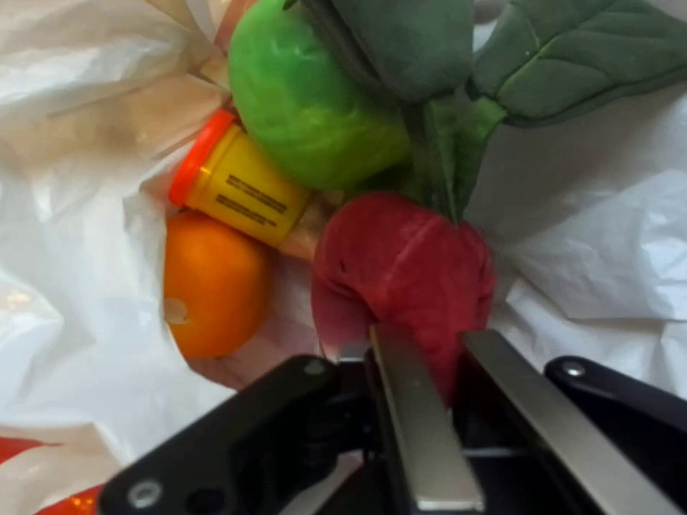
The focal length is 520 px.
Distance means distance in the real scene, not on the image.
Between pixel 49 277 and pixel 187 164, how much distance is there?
3.01 inches

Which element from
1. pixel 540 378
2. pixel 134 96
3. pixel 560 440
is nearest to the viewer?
pixel 560 440

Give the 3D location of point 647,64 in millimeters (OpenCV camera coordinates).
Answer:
(88, -56, 159)

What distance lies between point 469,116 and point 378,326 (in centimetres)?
6.8

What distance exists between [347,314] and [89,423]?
0.272 feet

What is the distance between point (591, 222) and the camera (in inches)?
7.37

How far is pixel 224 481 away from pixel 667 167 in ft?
0.554

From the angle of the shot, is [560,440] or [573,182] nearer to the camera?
[560,440]

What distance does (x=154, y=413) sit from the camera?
0.161 metres

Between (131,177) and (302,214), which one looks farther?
(302,214)

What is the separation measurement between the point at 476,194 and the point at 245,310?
0.120m

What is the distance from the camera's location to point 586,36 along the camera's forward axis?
15.3 cm

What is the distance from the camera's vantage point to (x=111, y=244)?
0.182m

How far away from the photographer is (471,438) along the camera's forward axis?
12.6 cm

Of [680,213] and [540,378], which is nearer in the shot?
[540,378]

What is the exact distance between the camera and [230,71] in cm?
18.6

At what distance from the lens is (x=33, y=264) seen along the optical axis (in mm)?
166

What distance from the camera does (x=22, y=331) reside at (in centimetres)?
15.0

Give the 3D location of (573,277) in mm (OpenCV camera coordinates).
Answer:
(80, 7, 189)

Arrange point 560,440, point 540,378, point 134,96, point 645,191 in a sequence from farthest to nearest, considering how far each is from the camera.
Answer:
point 134,96 → point 645,191 → point 540,378 → point 560,440

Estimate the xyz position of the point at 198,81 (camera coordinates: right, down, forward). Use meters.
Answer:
(-0.061, -0.073, 0.216)

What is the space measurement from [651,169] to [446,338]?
9.8 cm

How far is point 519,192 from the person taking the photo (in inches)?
7.97
